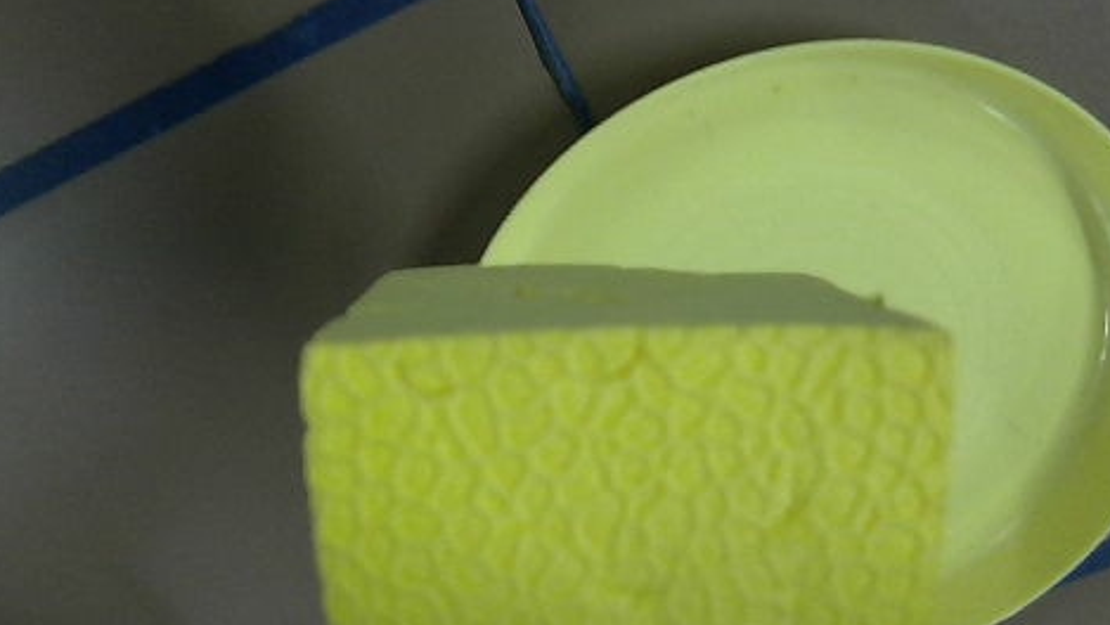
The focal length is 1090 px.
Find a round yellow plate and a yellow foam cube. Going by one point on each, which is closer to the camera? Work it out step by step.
Round yellow plate: at (924, 178), depth ≈ 27.3 cm
Yellow foam cube: at (628, 505), depth ≈ 10.8 cm
Compare the depths: 10.8 < 27.3
Answer: yellow foam cube
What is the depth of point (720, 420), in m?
0.11
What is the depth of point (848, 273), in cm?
28.4
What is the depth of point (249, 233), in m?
0.28
